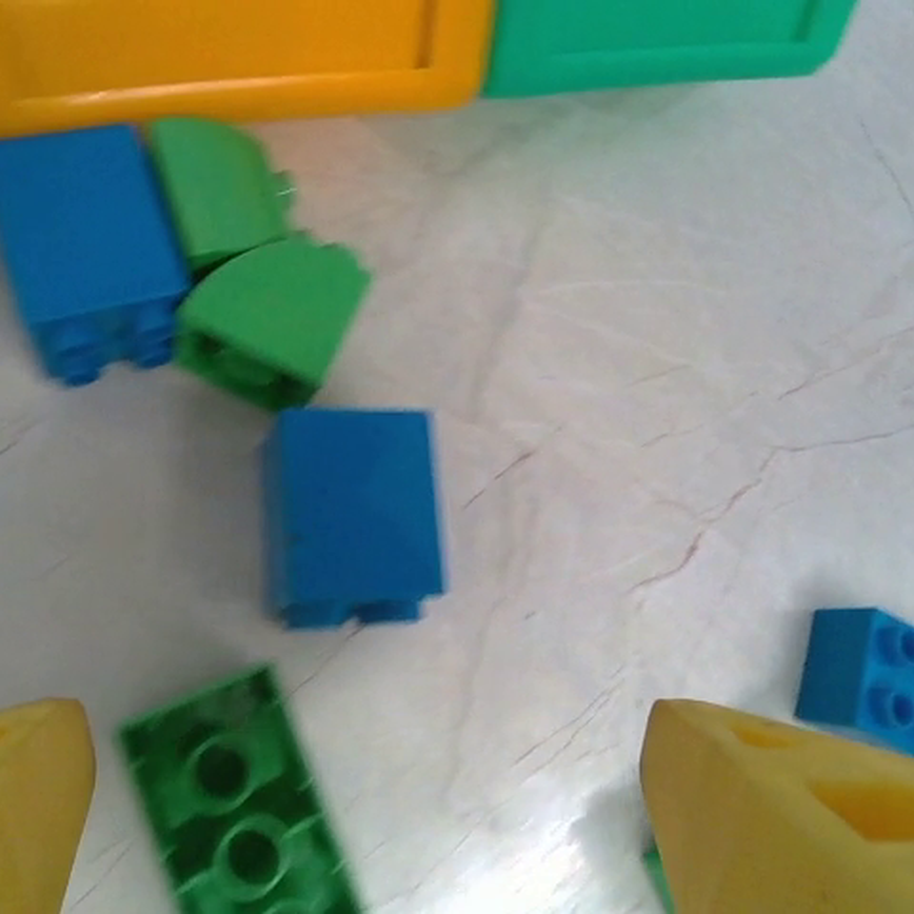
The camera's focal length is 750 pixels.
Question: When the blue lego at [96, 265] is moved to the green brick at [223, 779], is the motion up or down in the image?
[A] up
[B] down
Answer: [B]

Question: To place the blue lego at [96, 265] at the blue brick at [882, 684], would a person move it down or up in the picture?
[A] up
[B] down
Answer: [B]

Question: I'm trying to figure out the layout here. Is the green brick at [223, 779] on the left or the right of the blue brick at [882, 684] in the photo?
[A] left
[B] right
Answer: [A]

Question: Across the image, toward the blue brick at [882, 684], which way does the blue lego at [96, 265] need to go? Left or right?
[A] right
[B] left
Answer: [A]

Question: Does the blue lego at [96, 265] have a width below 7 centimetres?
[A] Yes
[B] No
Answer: [A]

